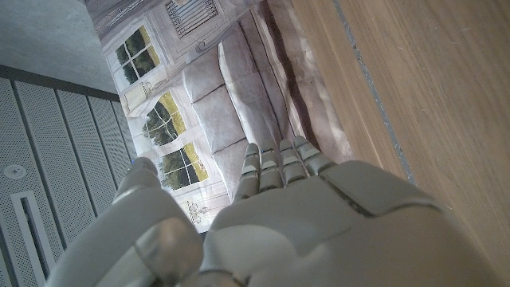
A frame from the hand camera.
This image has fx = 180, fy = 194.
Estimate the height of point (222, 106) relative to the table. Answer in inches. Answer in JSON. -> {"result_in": 13.8}
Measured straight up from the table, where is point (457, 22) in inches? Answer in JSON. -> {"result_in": 0.0}
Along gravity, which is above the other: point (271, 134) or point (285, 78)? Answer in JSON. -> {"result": "point (271, 134)"}
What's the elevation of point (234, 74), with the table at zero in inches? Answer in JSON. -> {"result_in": 10.7}
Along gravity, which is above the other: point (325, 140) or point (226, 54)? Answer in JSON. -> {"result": "point (226, 54)"}
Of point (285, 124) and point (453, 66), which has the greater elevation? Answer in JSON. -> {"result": "point (285, 124)"}
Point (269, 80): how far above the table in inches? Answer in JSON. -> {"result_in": 6.6}
